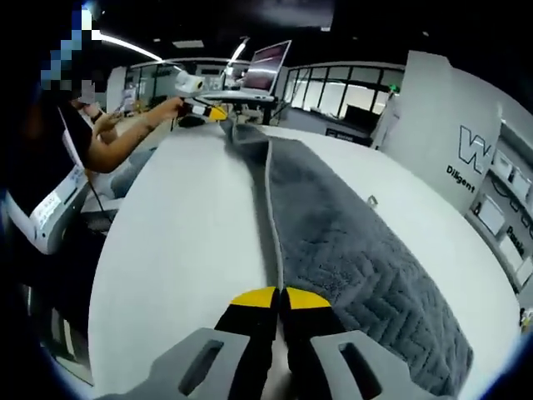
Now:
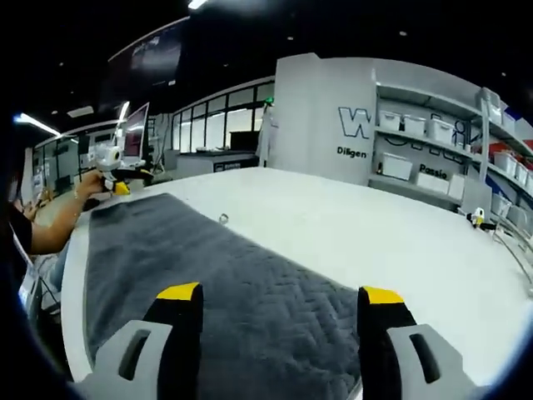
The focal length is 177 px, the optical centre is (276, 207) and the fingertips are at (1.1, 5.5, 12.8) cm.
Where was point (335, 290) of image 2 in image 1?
[459, 335]
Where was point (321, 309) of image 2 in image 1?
[451, 350]
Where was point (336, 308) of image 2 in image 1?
[456, 352]
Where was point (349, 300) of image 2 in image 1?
[463, 350]
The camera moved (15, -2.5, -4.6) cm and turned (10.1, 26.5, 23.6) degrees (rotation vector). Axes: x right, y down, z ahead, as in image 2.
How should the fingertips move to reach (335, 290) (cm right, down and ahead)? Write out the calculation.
Same point in image 1: (459, 335)
Lens distortion: too large to triangulate
Depth ~ 21.0 cm
Right of the camera ~ 8.0 cm
Down from the camera ~ 11.2 cm
Offset = (right, down, depth) - fingertips = (8.0, 11.2, 21.0) - (1.1, 5.5, 12.8) = (6.9, 5.7, 8.2) cm
If I closed now, would that point be between the fingertips? no
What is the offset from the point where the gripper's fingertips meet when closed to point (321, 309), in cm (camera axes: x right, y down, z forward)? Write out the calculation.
Same point in image 1: (451, 350)
Lens distortion: too large to triangulate
Depth ~ 18.0 cm
Right of the camera ~ 5.4 cm
Down from the camera ~ 12.1 cm
Offset = (right, down, depth) - fingertips = (5.4, 12.1, 18.0) - (1.1, 5.5, 12.8) = (4.3, 6.6, 5.2) cm
If I closed now, would that point be between the fingertips? no
